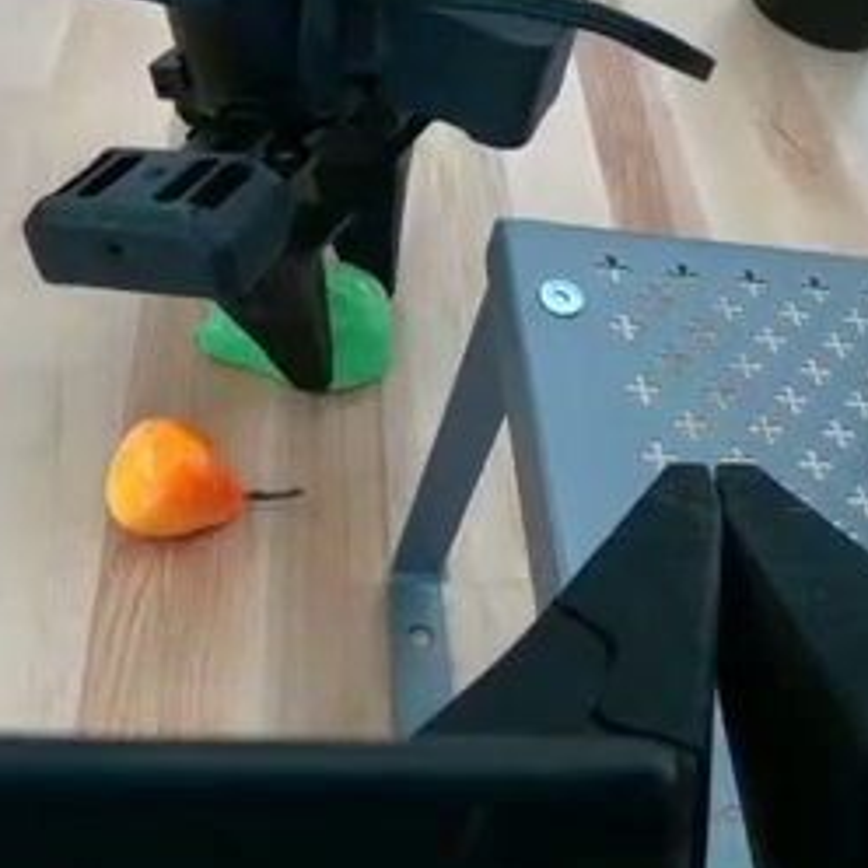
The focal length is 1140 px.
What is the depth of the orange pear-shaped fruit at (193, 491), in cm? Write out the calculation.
Real size ≈ 2.8 cm
Edge pixels: (161, 541), (220, 450)
Size in the image = √((220 - 161)² + (541 - 450)²) = 108 px
Distance from the camera = focal length × real size / size in the image = 1140 × 2.8 / 108 = 29.6 cm
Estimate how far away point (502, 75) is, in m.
0.30
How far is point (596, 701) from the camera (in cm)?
6.2
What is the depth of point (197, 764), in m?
0.04
